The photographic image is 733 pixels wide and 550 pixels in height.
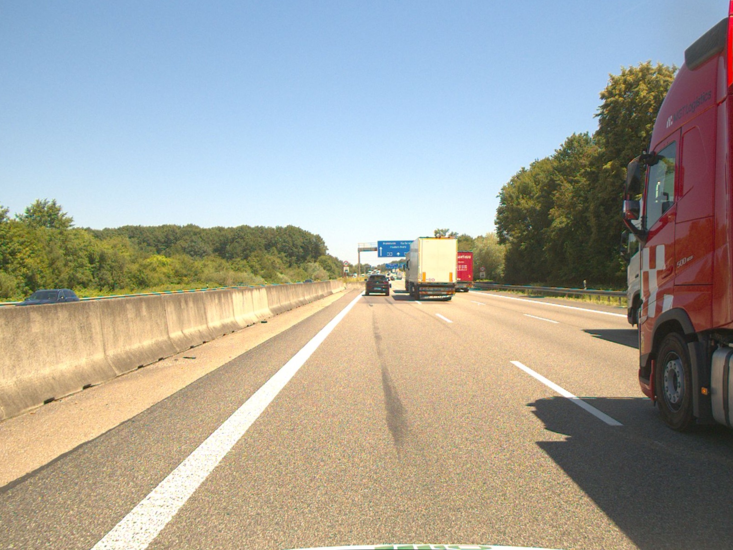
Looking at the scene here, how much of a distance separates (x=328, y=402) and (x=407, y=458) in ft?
9.21

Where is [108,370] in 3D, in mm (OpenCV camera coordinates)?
(-3866, 1360, 11264)

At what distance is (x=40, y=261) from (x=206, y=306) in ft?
230

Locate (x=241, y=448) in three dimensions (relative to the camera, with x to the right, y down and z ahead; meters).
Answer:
(-1.10, 1.46, 6.58)

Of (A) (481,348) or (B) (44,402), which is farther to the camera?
(A) (481,348)

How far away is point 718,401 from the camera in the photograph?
659cm

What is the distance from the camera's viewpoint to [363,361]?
13507mm

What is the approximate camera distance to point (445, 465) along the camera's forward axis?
609cm

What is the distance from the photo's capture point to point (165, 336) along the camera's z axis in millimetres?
14749

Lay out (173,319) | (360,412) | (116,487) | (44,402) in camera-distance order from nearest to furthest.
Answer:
(116,487) < (360,412) < (44,402) < (173,319)

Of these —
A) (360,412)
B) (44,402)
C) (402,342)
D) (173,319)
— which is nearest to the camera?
(360,412)

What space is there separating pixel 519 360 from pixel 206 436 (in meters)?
7.73

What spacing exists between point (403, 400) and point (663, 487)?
420cm

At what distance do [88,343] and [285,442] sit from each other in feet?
17.0

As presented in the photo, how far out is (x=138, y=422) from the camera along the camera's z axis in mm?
7749

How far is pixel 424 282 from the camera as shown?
47.0 meters

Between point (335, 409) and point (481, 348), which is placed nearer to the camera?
point (335, 409)

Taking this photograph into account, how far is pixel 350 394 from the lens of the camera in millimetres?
9681

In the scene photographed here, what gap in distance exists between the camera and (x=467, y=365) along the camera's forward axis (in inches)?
507

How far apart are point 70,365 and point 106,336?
1460 mm

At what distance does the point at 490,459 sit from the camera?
20.4 feet

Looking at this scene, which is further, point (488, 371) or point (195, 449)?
point (488, 371)

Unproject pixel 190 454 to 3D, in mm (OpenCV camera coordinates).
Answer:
(-1503, 1467, 6404)
